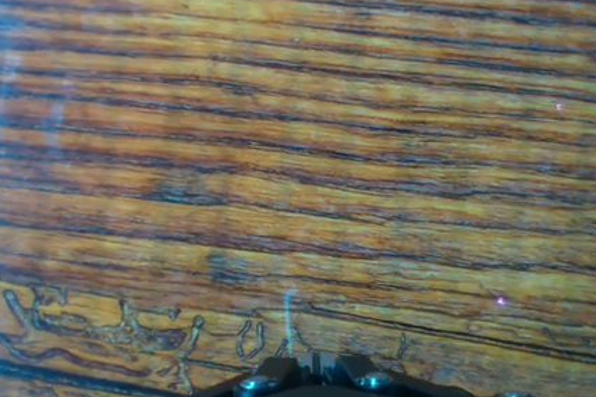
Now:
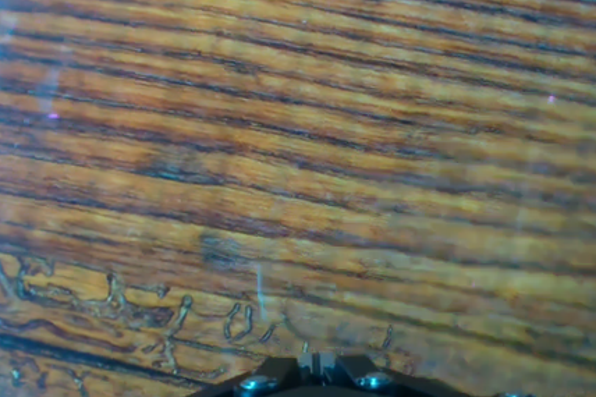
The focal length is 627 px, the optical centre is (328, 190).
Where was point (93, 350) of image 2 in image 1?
[110, 376]
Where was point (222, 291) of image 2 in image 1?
[232, 310]
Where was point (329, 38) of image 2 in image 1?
[322, 54]
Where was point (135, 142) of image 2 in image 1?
[140, 168]
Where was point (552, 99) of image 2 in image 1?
[548, 98]
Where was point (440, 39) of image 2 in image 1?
[432, 47]
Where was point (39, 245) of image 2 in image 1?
[52, 275]
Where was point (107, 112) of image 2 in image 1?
[111, 141]
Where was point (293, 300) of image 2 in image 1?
[303, 314]
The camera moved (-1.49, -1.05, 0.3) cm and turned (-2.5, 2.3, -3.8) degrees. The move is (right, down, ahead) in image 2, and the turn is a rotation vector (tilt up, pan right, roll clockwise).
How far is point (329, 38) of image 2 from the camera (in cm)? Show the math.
In image 1: (322, 54)
Lens distortion: small
With the camera's turn undone = (322, 54) rotated by (2.5, -2.3, 3.8) degrees = (307, 24)
Shift in x = 307 - 329 = -22 px
Pixels from centre = 307 - 328 = -21 px
Depth = (focal length · move right - pixels from centre · move ahead) / shift = (627 · (-1.49) - (-21) · 0.3) / (-22) = (-934.23 - (-6.3)) / (-22) = -927.93 / (-22) = 42.2 cm
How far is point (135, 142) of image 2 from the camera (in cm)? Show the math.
In image 1: (140, 168)
Lens distortion: small
With the camera's turn undone = (140, 168) rotated by (2.5, -2.3, 3.8) degrees = (114, 127)
Shift in x = 114 - 135 = -21 px
Pixels from centre = 114 - 328 = -214 px
Depth = (focal length · move right - pixels from centre · move ahead) / shift = (627 · (-1.49) - (-214) · 0.3) / (-21) = (-934.23 - (-64.2)) / (-21) = -870.03 / (-21) = 41.4 cm
